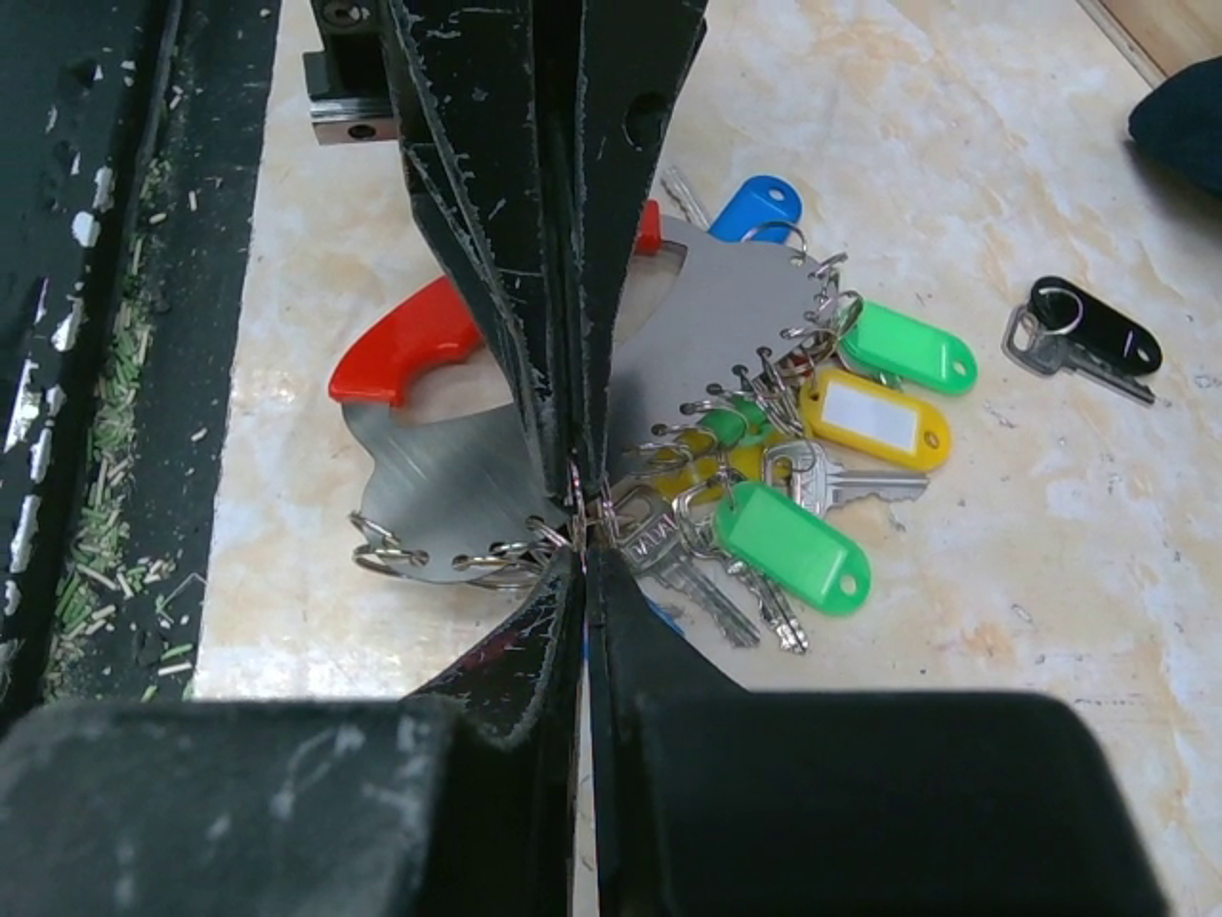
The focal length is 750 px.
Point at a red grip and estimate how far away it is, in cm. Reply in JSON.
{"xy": [398, 358], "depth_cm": 20.0}
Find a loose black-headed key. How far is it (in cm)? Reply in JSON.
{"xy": [1083, 327], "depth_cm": 24.4}
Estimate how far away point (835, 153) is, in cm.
26.5
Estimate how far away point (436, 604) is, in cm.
19.1
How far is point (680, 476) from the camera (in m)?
0.21
